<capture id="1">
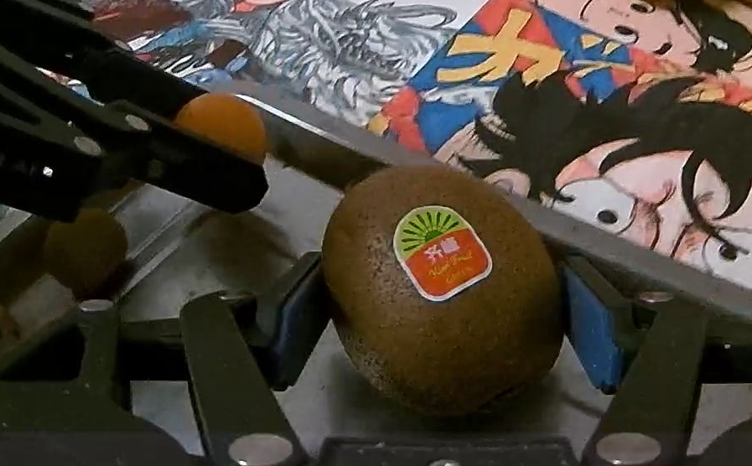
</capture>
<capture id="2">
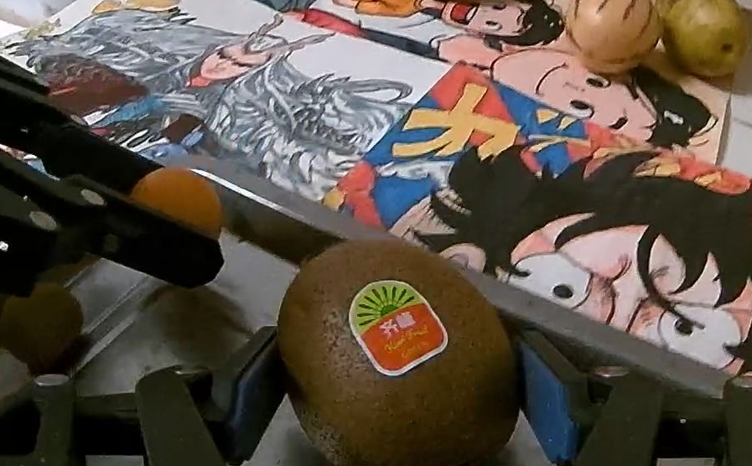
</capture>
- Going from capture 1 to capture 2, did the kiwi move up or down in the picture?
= down
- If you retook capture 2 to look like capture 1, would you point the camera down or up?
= down
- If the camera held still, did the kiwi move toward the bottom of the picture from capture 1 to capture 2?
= yes
